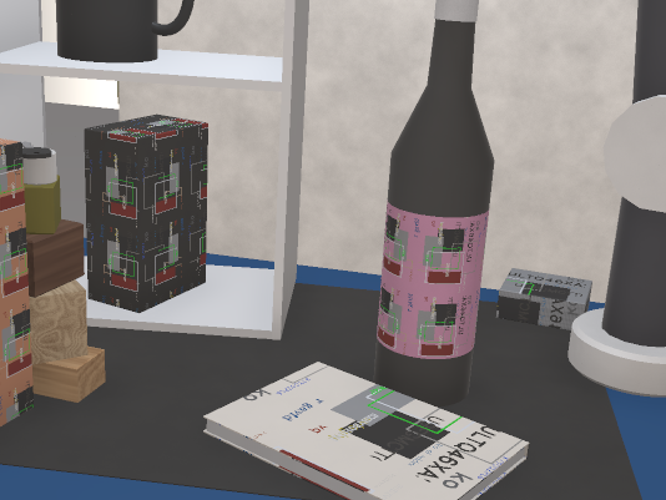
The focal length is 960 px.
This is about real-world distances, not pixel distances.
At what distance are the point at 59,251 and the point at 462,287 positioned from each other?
0.960 feet

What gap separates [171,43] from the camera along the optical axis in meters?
1.318

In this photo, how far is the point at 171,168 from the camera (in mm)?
850

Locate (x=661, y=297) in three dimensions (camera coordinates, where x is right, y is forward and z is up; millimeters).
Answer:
(262, 761, -38)

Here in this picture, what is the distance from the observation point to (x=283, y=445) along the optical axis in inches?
25.02

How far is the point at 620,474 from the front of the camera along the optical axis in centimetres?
64.8

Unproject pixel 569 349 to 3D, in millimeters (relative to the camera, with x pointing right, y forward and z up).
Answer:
(202, 819, -85)

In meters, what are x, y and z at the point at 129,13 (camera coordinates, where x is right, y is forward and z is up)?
(-0.170, 0.805, 0.198)

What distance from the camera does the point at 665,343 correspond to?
2.539 ft

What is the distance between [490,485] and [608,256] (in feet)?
2.349

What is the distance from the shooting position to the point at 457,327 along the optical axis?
0.711 m

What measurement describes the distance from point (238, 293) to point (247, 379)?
170 mm

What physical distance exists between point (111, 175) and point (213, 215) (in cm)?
55.3

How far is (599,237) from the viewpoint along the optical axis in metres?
1.269

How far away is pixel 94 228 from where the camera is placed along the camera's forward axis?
851 millimetres

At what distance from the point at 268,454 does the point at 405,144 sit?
9.33 inches

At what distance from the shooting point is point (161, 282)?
0.870 meters

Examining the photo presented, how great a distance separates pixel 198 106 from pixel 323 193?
0.693ft
